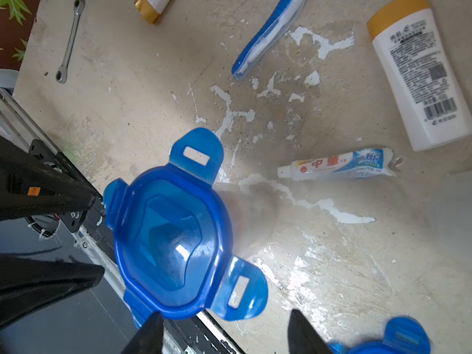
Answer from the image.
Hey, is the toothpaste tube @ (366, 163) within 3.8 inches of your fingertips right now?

no

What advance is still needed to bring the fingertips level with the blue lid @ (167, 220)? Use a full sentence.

Ignoring sideways offset, the blue lid @ (167, 220) is ahead of the fingertips along the tool axis by 2.1 inches.

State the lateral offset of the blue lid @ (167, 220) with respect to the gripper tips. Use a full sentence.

The lateral move that lines the hand up with the blue lid @ (167, 220) is 1.4 inches left.

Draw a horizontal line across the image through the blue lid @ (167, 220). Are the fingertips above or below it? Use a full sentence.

In the image, the fingertips are below the blue lid @ (167, 220).

